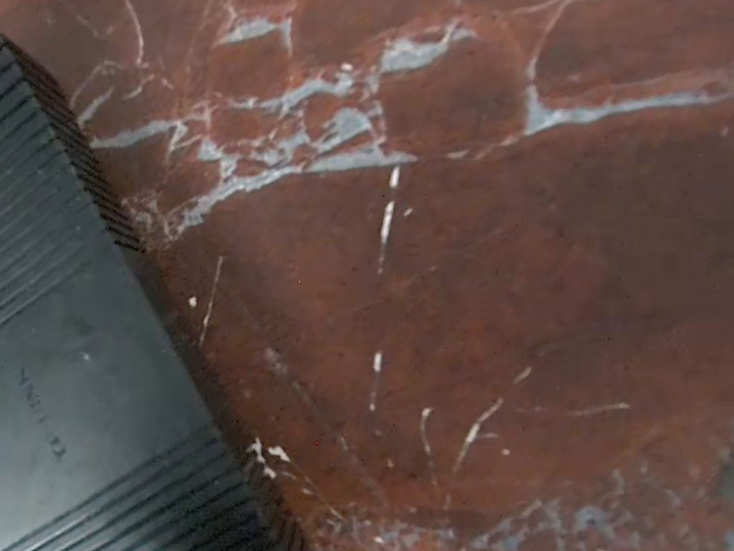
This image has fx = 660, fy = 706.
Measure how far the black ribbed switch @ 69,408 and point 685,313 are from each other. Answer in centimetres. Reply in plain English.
They're about 12.3 cm apart.
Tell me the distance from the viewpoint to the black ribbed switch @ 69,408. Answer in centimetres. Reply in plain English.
The depth is 12.4 cm.
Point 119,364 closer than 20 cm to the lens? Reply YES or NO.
YES.
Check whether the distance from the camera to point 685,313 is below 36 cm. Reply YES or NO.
YES.
